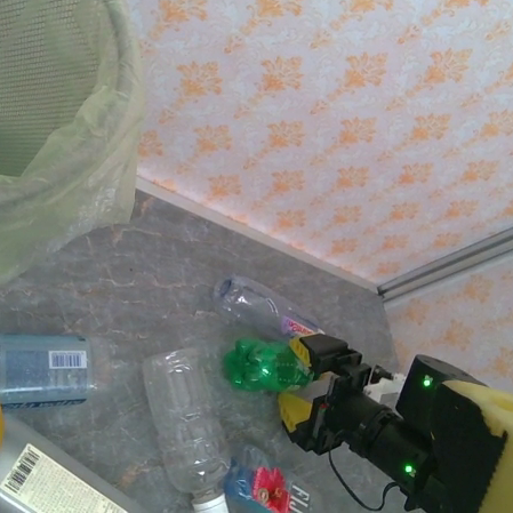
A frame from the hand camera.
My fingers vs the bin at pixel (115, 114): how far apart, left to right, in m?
Roughly 0.044 m to the left.
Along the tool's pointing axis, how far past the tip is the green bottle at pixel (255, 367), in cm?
Something like 33.9 cm.
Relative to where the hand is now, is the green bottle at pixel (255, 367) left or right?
Going by the photo, right.
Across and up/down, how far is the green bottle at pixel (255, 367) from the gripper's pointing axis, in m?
Move the gripper 0.050 m to the right and 0.291 m down.
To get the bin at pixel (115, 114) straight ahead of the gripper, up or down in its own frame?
For pointing at the bin at pixel (115, 114), the required vertical shift in the tool frame is up.
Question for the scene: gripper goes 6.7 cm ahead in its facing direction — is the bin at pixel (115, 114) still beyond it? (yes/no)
yes
